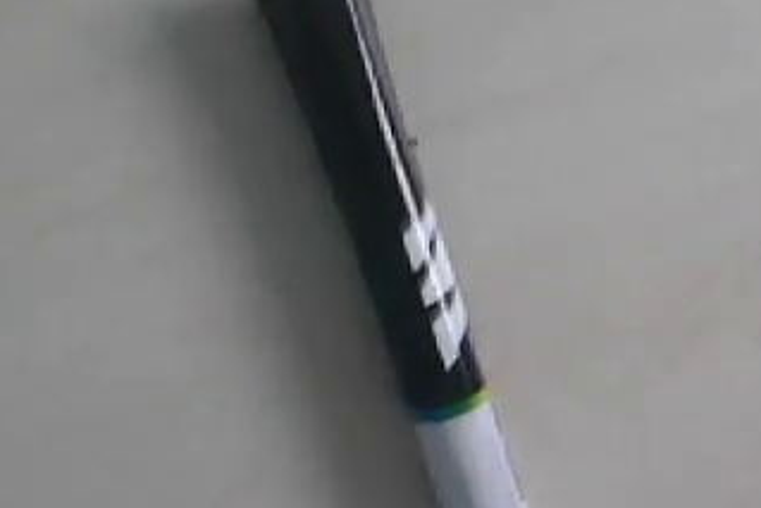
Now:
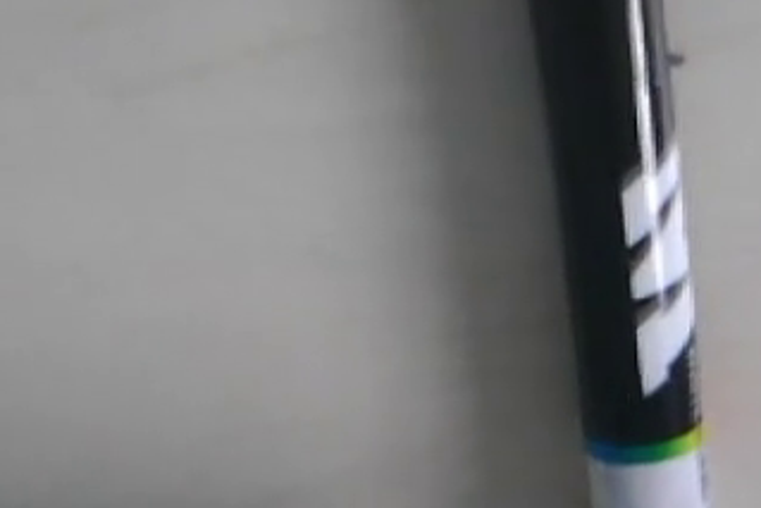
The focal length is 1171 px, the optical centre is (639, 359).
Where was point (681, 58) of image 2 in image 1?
[416, 140]
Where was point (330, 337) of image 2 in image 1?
[205, 386]
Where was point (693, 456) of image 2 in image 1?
[486, 405]
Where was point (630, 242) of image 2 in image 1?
[415, 269]
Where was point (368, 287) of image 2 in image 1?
[227, 343]
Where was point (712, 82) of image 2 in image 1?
[438, 155]
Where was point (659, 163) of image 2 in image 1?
[421, 214]
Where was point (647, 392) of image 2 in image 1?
[448, 367]
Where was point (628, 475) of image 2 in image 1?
[444, 428]
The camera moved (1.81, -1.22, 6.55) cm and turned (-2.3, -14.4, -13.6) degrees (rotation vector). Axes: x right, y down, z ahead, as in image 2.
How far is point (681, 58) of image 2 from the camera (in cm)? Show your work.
In image 1: (416, 140)
Lens distortion: small
Without the rotation = (416, 140) rotated by (2.3, 14.4, 13.6) degrees = (773, 82)
Shift in x = 773 - 681 = 92 px
Pixels from centre = 773 - 639 = 134 px
Depth = (focal length * move right - pixels from centre * move ahead) / shift = (1171 * 1.81 - 134 * 6.55) / 92 = (2119.51 - 877.7) / 92 = 1241.81 / 92 = 13.5 cm
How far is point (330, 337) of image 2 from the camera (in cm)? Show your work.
In image 1: (205, 386)
Lens distortion: small
Without the rotation = (205, 386) rotated by (2.3, 14.4, 13.6) degrees = (525, 276)
Shift in x = 525 - 330 = 195 px
Pixels from centre = 525 - 639 = -114 px
Depth = (focal length * move right - pixels from centre * move ahead) / shift = (1171 * 1.81 - (-114) * 6.55) / 195 = (2119.51 - (-746.7)) / 195 = 2866.21 / 195 = 14.7 cm
